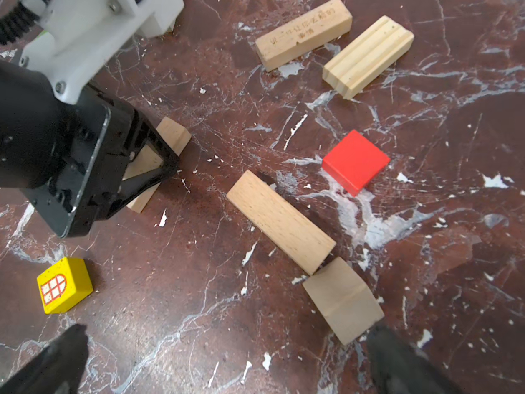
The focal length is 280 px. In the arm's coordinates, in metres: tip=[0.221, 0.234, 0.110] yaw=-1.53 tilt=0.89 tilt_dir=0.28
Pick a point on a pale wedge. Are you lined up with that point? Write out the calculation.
Pale wedge: at (341, 300)
Going straight down, the gripper lands at: (265, 320)
Error right in the picture ≈ 0.046 m
Error up in the picture ≈ 0.011 m
Picture right, in the arm's axes = (cos(yaw), sin(yaw)) = (cos(-1.53), sin(-1.53)) = (0.041, -0.999)
Picture up, in the arm's axes = (-sin(yaw), cos(yaw)) = (0.999, 0.041)
Move = error right × picture right + error up × picture up = 0.046 × (0.041, -0.999) + 0.011 × (0.999, 0.041) = (0.013, -0.046) m
Target = tip + move = (0.221, 0.234) + (0.013, -0.046) = (0.234, 0.188) m
Length of the move = √(0.013² + (-0.046)²) = 0.048 m
Lined up (within 0.02 m)? 0.048 ≥ 0.02, so no
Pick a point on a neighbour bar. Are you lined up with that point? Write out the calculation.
Neighbour bar: at (281, 221)
Going straight down, the gripper lands at: (265, 320)
Error right in the picture ≈ 0.016 m
Error up in the picture ≈ 0.056 m
Picture right, in the arm's axes = (cos(yaw), sin(yaw)) = (cos(-1.53), sin(-1.53)) = (0.041, -0.999)
Picture up, in the arm's axes = (-sin(yaw), cos(yaw)) = (0.999, 0.041)
Move = error right × picture right + error up × picture up = 0.016 × (0.041, -0.999) + 0.056 × (0.999, 0.041) = (0.057, -0.014) m
Target = tip + move = (0.221, 0.234) + (0.057, -0.014) = (0.278, 0.220) m
Length of the move = √(0.057² + (-0.014)²) = 0.059 m
Lined up (within 0.02 m)? 0.059 ≥ 0.02, so no
